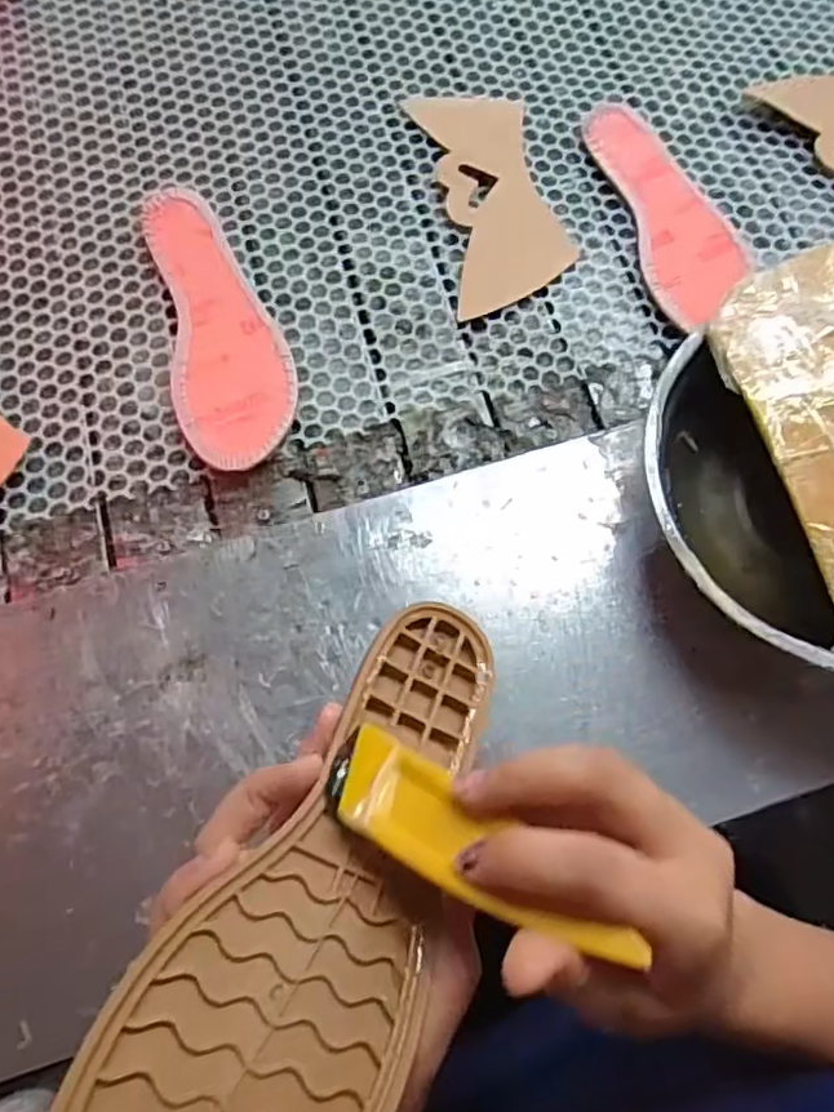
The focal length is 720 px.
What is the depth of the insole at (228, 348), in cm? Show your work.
Opposite edges: (194, 191), (243, 472)
Real size ≈ 19.8 cm
Size in pixels = √((243 − 194)² + (472 − 191)²) = 285 px
Distance from the camera = focal length × real size / size in pixels = 720 × 19.8 / 285 = 50.0 cm
